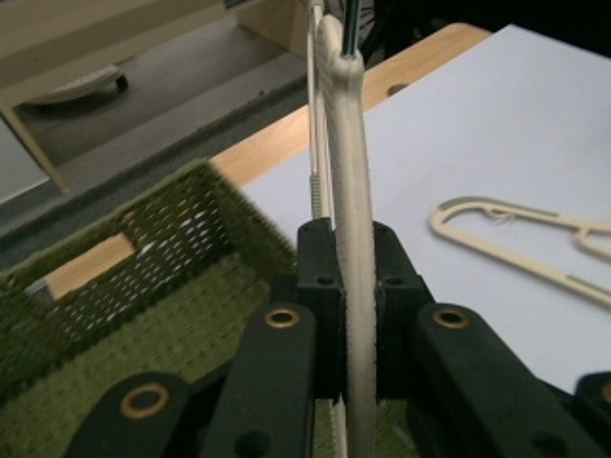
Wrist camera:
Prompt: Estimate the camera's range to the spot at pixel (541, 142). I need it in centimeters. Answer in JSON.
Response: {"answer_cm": 52}

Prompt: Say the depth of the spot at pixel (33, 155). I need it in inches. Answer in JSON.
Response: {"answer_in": 51}

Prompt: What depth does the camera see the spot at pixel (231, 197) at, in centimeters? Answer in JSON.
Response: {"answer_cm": 34}

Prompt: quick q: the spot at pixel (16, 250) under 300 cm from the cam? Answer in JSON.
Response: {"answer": true}

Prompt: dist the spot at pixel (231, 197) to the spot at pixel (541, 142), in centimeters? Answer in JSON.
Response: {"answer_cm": 40}

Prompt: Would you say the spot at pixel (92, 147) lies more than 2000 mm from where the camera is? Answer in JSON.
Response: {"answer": false}

